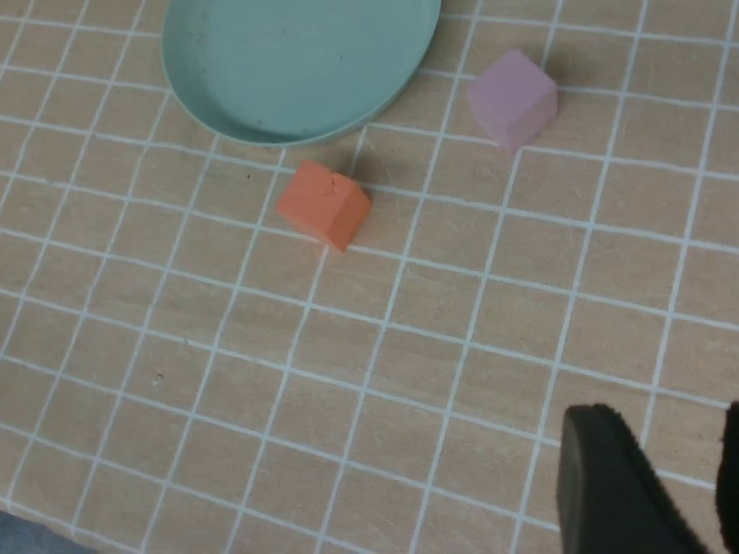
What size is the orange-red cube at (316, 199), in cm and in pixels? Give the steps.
True span: about 4.6 cm
Edges: (289, 184), (359, 224)
Apparent span = sqrt((359 - 289)^2 + (224 - 184)^2) = 81 px
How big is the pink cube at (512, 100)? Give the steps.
True span: about 4.3 cm
Edges: (484, 129), (542, 71)
Apparent span = sqrt((542 - 484)^2 + (129 - 71)^2) = 82 px
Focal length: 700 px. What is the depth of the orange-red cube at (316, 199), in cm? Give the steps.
Depth = focal length * true span / apparent span = 700 * 4.6 / 81 = 39.8 cm
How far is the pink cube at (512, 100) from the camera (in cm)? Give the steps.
Depth = focal length * true span / apparent span = 700 * 4.3 / 82 = 36.7 cm
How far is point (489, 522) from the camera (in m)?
0.352
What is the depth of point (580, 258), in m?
0.377
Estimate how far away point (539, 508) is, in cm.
34.8
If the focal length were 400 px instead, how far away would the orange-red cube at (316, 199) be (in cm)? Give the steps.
Depth = focal length * true span / apparent span = 400 * 4.6 / 81 = 22.7 cm
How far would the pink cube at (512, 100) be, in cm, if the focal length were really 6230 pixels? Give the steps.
Depth = focal length * true span / apparent span = 6230 * 4.3 / 82 = 326.7 cm
